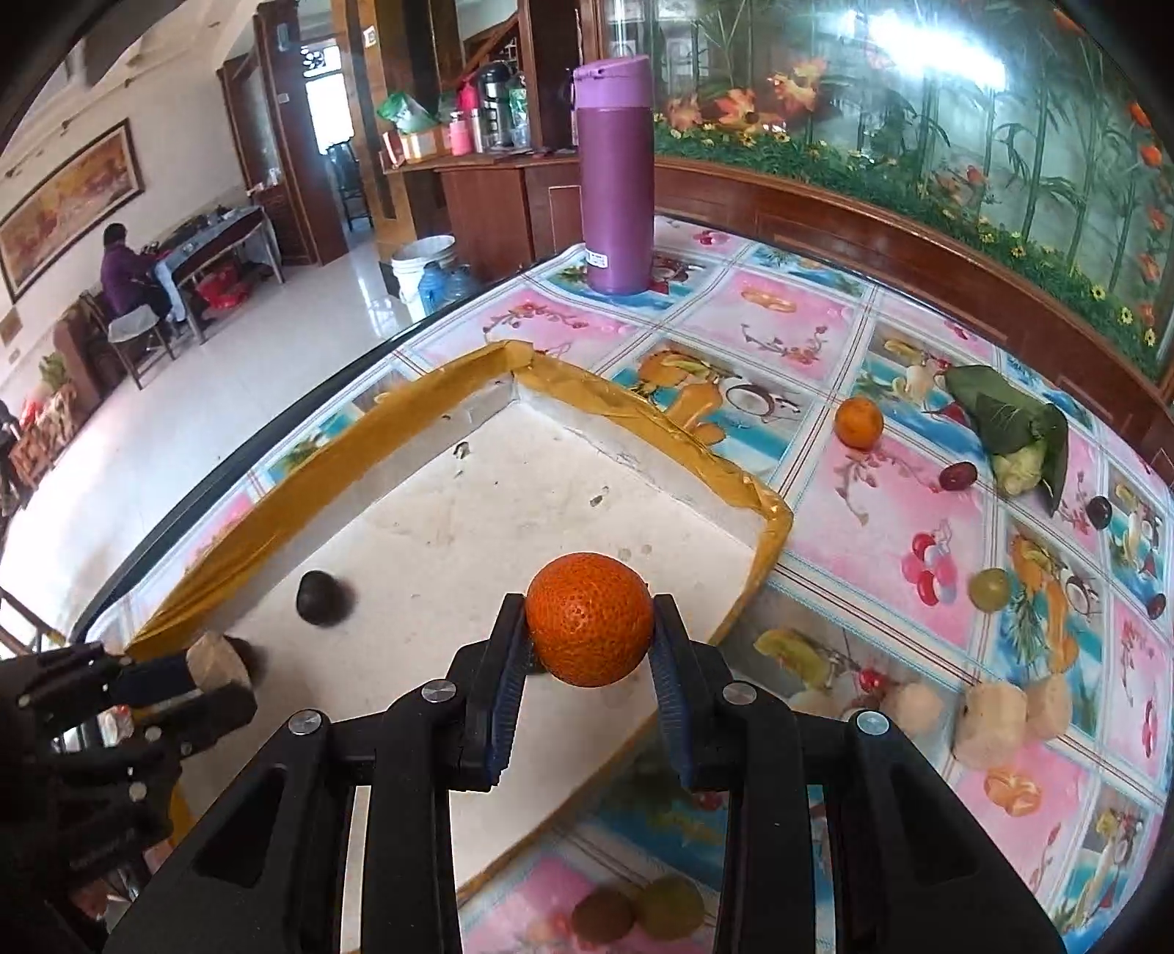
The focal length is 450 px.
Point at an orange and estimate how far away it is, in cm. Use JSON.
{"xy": [588, 607], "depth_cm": 10.3}
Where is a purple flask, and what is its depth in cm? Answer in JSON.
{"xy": [621, 213], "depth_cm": 32.5}
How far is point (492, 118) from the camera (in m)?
1.206
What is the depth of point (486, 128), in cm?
121.5
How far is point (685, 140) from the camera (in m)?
0.937
